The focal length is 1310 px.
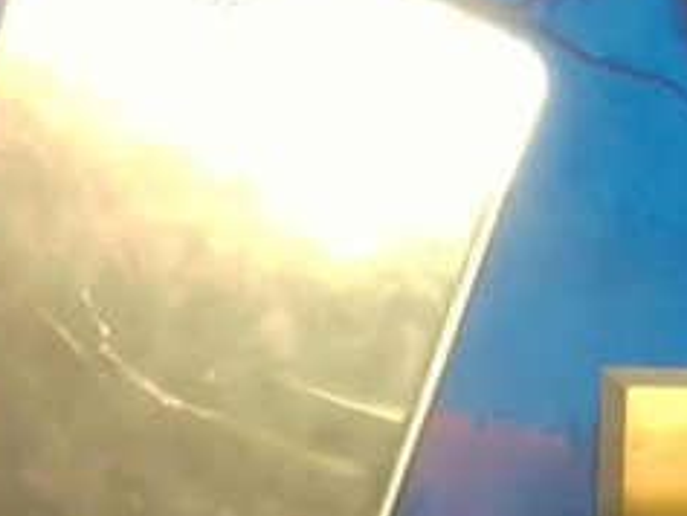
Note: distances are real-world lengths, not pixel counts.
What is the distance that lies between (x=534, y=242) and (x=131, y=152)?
8.4 centimetres

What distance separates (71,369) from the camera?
275 millimetres

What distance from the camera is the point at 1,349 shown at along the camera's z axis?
0.907 feet

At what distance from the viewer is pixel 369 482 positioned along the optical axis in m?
0.268

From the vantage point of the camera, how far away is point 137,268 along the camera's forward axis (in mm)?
274

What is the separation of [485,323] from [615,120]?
0.170ft

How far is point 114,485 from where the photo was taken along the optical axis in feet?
0.897

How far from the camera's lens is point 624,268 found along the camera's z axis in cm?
27.4

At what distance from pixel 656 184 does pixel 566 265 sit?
26 millimetres

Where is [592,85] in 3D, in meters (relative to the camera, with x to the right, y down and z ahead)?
(0.053, -0.037, 0.276)

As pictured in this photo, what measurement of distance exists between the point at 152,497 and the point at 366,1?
109mm

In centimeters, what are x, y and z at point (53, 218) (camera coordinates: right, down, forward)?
(-5.6, -0.8, 27.6)

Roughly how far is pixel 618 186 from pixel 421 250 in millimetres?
45

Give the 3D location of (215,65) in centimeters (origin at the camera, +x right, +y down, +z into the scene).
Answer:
(-2.5, -3.9, 27.4)

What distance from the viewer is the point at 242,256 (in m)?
0.272

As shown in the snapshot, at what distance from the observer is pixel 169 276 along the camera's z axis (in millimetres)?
273

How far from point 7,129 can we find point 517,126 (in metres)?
0.101

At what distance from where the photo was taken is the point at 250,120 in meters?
0.273
